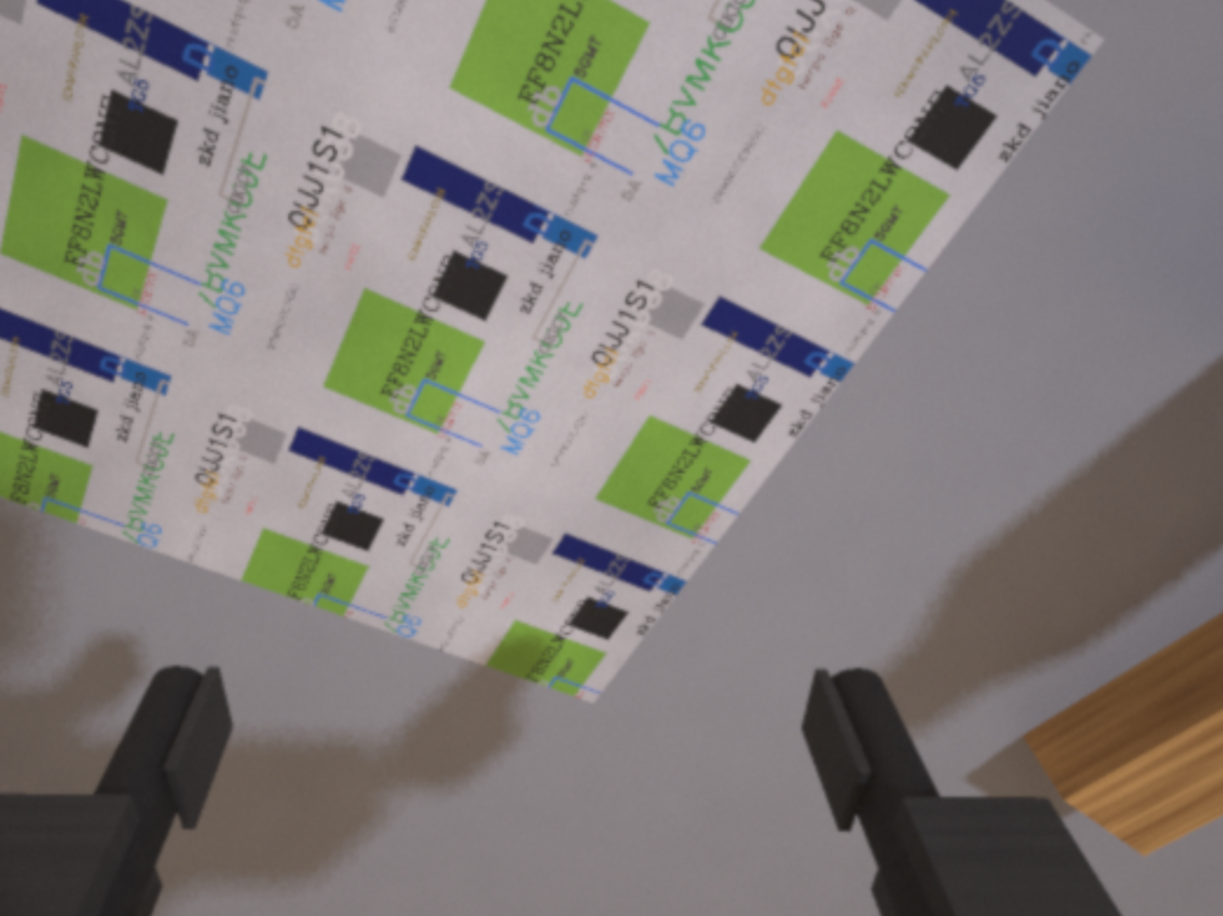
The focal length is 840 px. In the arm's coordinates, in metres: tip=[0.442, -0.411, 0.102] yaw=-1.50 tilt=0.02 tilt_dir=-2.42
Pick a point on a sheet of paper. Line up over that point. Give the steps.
Sheet of paper: at (373, 209)
Going straight down, the gripper lands at: (514, 461)
Offset right in the image ≈ -0.030 m
Offset up in the image ≈ 0.065 m
Image right, in the arm's axes = (cos(yaw), sin(yaw)) = (cos(-1.50), sin(-1.50)) = (0.071, -0.997)
Image up, in the arm's axes = (-sin(yaw), cos(yaw)) = (0.997, 0.071)
Move = offset right × image right + offset up × image up = -0.030 × (0.071, -0.997) + 0.065 × (0.997, 0.071) = (0.063, 0.035) m
Target = tip + move = (0.442, -0.411) + (0.063, 0.035) = (0.505, -0.376) m
Length of the move = √(0.063² + 0.035²) = 0.072 m
Lined up before moving (within 0.02 m)? 0.072 ≥ 0.02, so no
